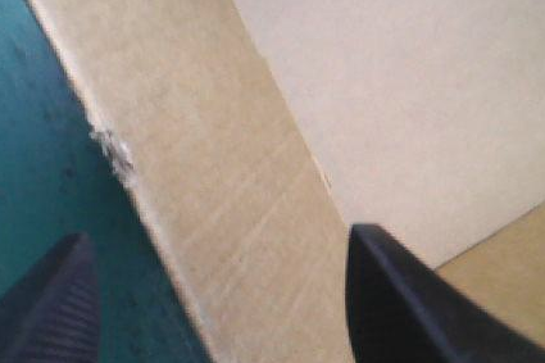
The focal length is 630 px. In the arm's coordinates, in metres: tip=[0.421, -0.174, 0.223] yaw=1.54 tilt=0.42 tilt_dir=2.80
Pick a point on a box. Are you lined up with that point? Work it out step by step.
Box: at (313, 32)
Going straight down, the gripper lands at: (172, 199)
Error right in the image ≈ 0.063 m
Error up in the image ≈ 0.070 m
Image right, in the arm's axes = (cos(yaw), sin(yaw)) = (cos(1.54), sin(1.54)) = (0.031, 1.000)
Image up, in the arm's axes = (-sin(yaw), cos(yaw)) = (-1.000, 0.031)
Move = error right × image right + error up × image up = 0.063 × (0.031, 1.000) + 0.070 × (-1.000, 0.031) = (-0.068, 0.065) m
Target = tip + move = (0.421, -0.174) + (-0.068, 0.065) = (0.353, -0.109) m
Length of the move = √((-0.068)² + 0.065²) = 0.094 m
Lined up (within 0.02 m)? 0.094 ≥ 0.02, so no
